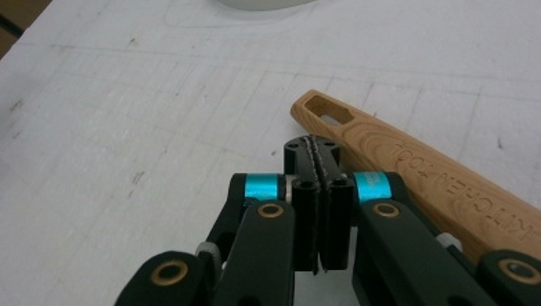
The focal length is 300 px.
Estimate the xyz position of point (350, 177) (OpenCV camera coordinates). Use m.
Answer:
(0.022, 0.007, 0.081)

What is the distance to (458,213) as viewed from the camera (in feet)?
0.226

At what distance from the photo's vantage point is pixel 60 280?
0.523ft

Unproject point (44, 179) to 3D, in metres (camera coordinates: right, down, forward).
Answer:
(-0.159, 0.019, 0.216)

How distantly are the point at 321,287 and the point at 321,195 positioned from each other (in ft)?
0.135

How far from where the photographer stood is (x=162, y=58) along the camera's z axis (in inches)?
8.57

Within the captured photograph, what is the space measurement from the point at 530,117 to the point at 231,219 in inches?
3.84

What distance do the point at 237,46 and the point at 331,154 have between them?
4.74 inches

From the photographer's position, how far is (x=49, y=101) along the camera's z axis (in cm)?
27.8

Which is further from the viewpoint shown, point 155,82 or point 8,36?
point 8,36

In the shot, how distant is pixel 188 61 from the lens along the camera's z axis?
199mm

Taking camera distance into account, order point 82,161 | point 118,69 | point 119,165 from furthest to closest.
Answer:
1. point 118,69
2. point 82,161
3. point 119,165

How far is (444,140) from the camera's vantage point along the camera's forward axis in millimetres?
101

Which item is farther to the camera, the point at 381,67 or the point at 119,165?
the point at 119,165

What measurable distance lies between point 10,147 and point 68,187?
0.412ft

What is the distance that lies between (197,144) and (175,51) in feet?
0.302

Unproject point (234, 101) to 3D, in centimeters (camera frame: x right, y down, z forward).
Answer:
(-1.9, -2.7, 16.0)

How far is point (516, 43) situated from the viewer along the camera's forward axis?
0.344 feet

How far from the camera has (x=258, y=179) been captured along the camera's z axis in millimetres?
85

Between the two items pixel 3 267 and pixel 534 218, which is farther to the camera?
pixel 3 267

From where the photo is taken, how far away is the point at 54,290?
6.22 inches

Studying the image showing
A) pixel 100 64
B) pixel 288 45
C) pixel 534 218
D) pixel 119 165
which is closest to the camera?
pixel 534 218

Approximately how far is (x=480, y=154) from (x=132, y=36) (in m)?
0.269
